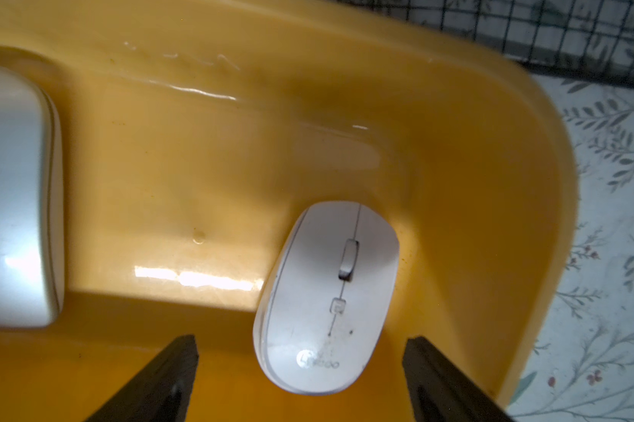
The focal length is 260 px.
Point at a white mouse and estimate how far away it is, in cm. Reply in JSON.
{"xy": [329, 296], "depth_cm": 12.3}
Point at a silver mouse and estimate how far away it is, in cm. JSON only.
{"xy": [0, 197], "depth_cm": 9.5}
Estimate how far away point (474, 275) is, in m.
0.105
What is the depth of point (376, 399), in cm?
13.4
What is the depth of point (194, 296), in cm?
14.0
